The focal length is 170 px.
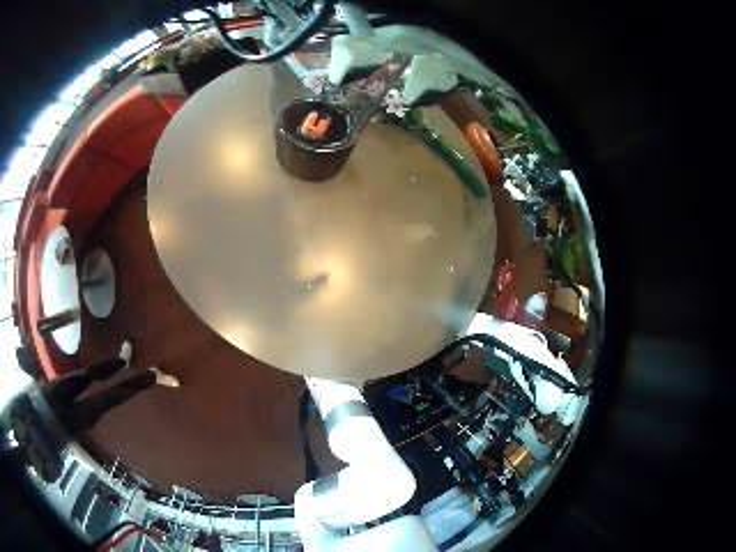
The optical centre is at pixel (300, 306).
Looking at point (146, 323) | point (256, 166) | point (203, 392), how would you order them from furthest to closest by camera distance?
1. point (203, 392)
2. point (146, 323)
3. point (256, 166)

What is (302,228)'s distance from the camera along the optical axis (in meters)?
0.26

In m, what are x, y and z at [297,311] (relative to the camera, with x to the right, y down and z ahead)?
(-0.001, 0.009, 0.291)

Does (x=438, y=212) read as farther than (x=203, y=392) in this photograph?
No

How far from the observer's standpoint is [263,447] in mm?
1235

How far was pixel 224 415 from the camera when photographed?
114.5cm

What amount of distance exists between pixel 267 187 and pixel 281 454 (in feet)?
6.09

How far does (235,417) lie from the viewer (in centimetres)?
115.6

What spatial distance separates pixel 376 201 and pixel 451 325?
1.113 ft

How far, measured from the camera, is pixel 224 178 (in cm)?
23.2

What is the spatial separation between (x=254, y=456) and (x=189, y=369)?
3.427 feet

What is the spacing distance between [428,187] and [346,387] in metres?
0.46

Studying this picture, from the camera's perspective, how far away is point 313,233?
0.27 meters

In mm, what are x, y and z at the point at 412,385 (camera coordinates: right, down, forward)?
(318, 219, 397)

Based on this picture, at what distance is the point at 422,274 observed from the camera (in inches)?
11.65

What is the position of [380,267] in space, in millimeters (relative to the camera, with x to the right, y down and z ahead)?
(148, -70, 287)

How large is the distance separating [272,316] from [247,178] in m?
0.24

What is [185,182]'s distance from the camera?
0.22 metres

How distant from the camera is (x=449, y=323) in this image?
0.33 m

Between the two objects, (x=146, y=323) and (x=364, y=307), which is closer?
(x=364, y=307)

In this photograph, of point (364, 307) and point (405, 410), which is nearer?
point (364, 307)

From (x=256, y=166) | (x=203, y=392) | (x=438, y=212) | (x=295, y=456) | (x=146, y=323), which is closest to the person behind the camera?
(x=256, y=166)

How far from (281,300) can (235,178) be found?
0.22 metres
